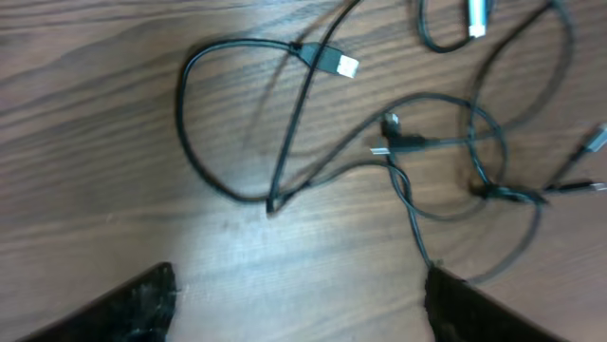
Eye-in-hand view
Question: Seen from the camera, which is farther off, the point at (x=396, y=261) or the point at (x=76, y=130)?
Answer: Of the point at (x=396, y=261) and the point at (x=76, y=130), the one farther from the camera is the point at (x=396, y=261).

Question: How far is the point at (x=490, y=141) from where the picture was taken?
Answer: The camera sees the point at (x=490, y=141) at a depth of 27.1 cm.

Question: Would you say the point at (x=197, y=85) is behind the point at (x=201, y=326), depth-wise, from the camera's view? True or false?
Answer: False.

Question: Is the point at (x=541, y=150) located more distant from the camera compared to the point at (x=457, y=303)? True or false?
Answer: True.

Question: How far from the point at (x=541, y=150) is the point at (x=201, y=326)?
Answer: A string stretched from the point at (x=201, y=326) to the point at (x=541, y=150) would measure 35.7 cm.

